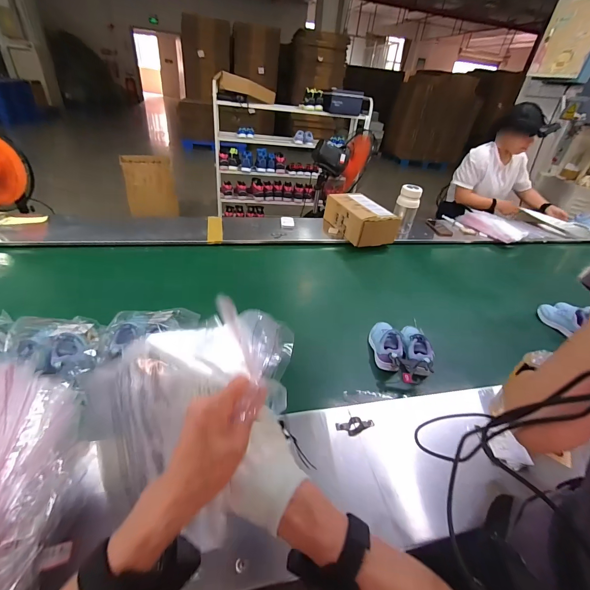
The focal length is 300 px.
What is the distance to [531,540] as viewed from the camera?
375 mm

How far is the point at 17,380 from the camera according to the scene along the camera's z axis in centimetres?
40.6

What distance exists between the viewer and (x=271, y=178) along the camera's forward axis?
2310 mm

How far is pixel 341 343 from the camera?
125.1 cm

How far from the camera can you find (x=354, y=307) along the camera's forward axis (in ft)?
4.026

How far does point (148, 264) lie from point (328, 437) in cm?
84.9

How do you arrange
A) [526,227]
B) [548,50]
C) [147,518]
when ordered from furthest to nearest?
[548,50], [526,227], [147,518]

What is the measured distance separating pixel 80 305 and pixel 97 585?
2.906 feet

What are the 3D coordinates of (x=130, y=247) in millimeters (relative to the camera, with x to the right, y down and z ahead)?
(-586, -172, 1075)

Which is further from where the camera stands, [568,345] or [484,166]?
[484,166]

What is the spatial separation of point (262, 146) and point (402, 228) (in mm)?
1335

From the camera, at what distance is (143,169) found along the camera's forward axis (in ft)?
7.250

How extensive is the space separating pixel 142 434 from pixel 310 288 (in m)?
0.941

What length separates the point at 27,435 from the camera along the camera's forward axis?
14.00 inches

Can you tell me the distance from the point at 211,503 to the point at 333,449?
0.287 m

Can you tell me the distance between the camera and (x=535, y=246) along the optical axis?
1.481 metres

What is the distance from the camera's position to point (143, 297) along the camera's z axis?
1.041m

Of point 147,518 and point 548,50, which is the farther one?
point 548,50

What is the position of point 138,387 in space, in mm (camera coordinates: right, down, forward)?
(-205, 120, 402)

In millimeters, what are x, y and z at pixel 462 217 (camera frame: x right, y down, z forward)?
(866, -405, 1552)

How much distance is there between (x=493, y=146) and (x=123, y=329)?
75.30 inches

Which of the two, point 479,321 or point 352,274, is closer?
point 479,321

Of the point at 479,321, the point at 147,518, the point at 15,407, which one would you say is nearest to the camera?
the point at 147,518
